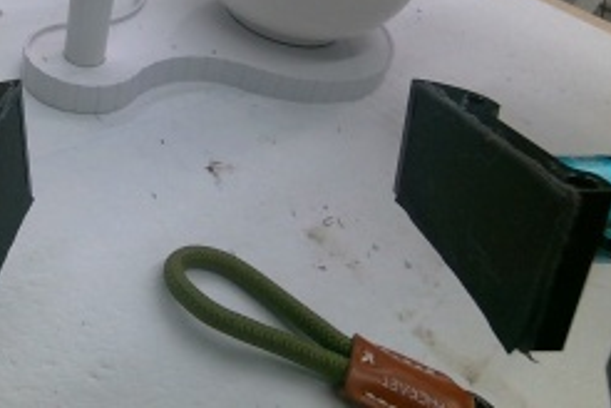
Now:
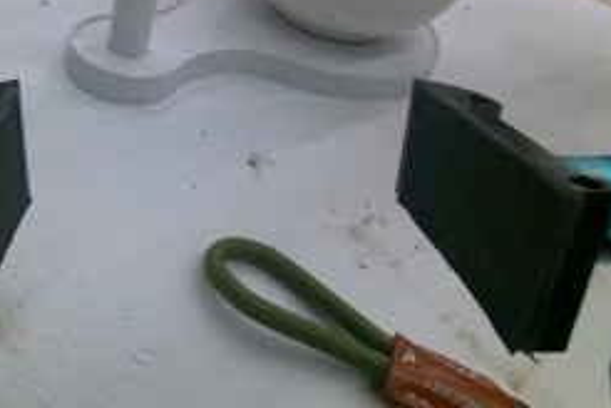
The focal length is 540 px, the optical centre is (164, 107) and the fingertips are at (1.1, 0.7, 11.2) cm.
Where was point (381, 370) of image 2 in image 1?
[341, 372]
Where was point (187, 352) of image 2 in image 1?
[148, 364]
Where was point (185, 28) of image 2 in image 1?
[142, 36]
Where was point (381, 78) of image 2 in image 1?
[337, 81]
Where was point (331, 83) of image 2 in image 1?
[289, 87]
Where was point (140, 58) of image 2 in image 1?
[97, 67]
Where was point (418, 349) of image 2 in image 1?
[376, 349]
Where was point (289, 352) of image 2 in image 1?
[250, 359]
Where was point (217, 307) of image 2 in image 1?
[177, 317]
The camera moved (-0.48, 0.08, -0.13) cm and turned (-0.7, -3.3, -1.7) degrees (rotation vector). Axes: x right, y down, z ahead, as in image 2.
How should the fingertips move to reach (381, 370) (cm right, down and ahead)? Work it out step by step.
In image 1: (341, 372)
Lens distortion: small
Corrected for the turn = (341, 372) rotated by (0.7, 3.3, 1.7) degrees = (367, 375)
Shift in x = 367 - 381 = -14 px
Pixels from centre = 367 - 164 = 203 px
Depth = (focal length · move right - pixels from centre · move ahead) / shift = (540 · (-0.48) - 203 · (-0.13)) / (-14) = (-259.2 - (-26.39)) / (-14) = -232.81 / (-14) = 16.6 cm
Right of the camera = (x - centre x) · depth / focal length = (381 - 164) · 16.6 / 540 = 6.7 cm
Down from the camera = (y - centre y) · depth / focal length = (370 - 107) · 16.6 / 540 = 8.1 cm
From the fingertips = (right, down, depth) - fingertips = (6.7, 8.1, 16.6) - (1.1, 0.7, 11.2) = (5.6, 7.4, 5.4) cm
Would closing now pinch that exact spot? no
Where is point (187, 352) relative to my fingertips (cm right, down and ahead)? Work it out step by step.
In image 1: (148, 364)
Lens distortion: small
Corrected for the turn = (148, 364) rotated by (0.7, 3.3, 1.7) degrees = (172, 356)
Shift in x = 172 - 187 = -15 px
Pixels from centre = 172 - 164 = 8 px
Depth = (focal length · move right - pixels from centre · move ahead) / shift = (540 · (-0.48) - 8 · (-0.13)) / (-15) = (-259.2 - (-1.04)) / (-15) = -258.16 / (-15) = 17.2 cm
Right of the camera = (x - centre x) · depth / focal length = (187 - 164) · 17.2 / 540 = 0.7 cm
Down from the camera = (y - centre y) · depth / focal length = (352 - 107) · 17.2 / 540 = 7.8 cm
From the fingertips = (right, down, depth) - fingertips = (0.7, 7.8, 17.2) - (1.1, 0.7, 11.2) = (-0.4, 7.1, 6.0) cm
Would closing now pinch that exact spot? no
